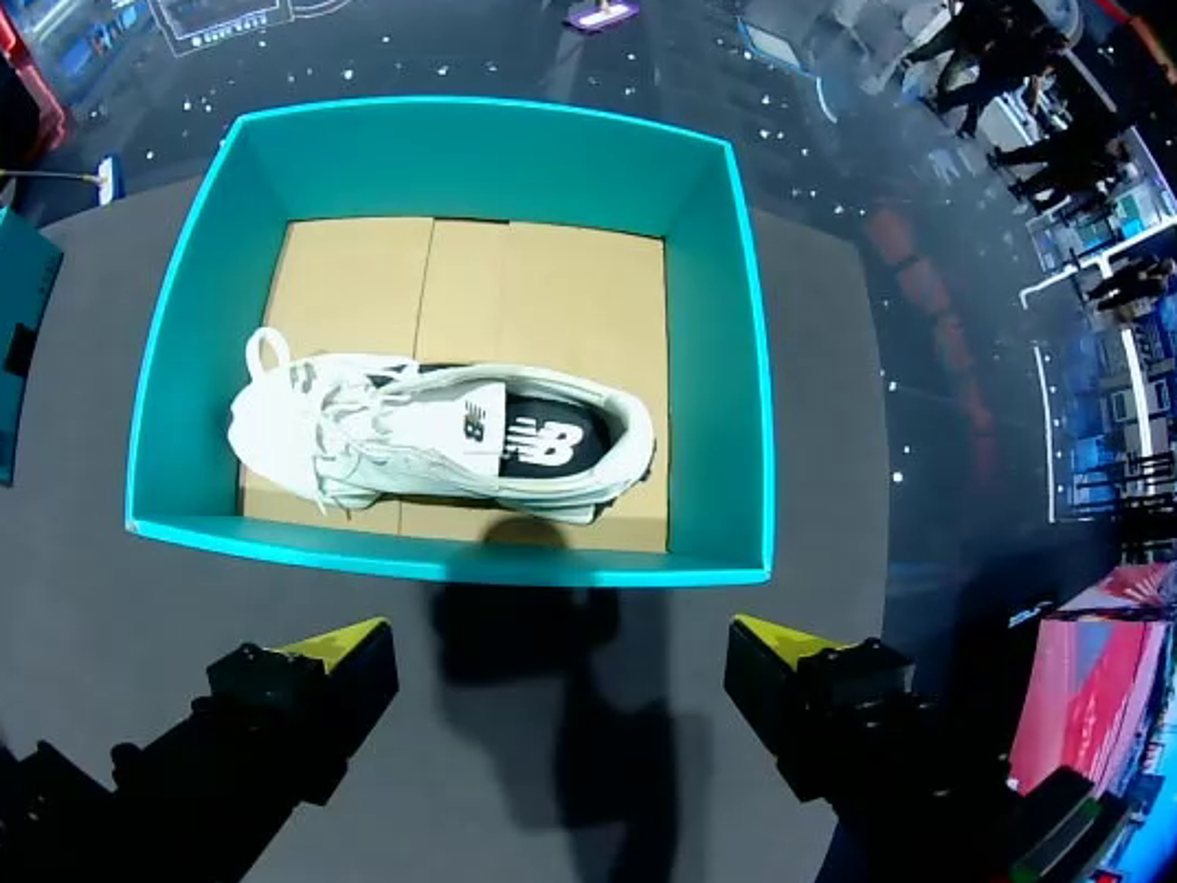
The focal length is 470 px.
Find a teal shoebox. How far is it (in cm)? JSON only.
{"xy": [391, 157], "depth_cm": 28.2}
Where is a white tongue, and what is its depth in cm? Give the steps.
Pixel: (460, 420)
Edge pixels: (391, 429), (503, 429)
Size in pixels = 503 − 391 = 112 px
True size ≈ 6.3 cm
Distance from the camera = focal length × true size ÷ size in pixels = 470 × 6.3 ÷ 112 = 26.4 cm
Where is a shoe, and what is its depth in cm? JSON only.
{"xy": [343, 431], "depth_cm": 24.4}
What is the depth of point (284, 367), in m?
0.253
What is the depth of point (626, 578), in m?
0.216
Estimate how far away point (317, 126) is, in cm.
23.8
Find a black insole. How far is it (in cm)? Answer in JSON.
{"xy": [554, 438], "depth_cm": 30.5}
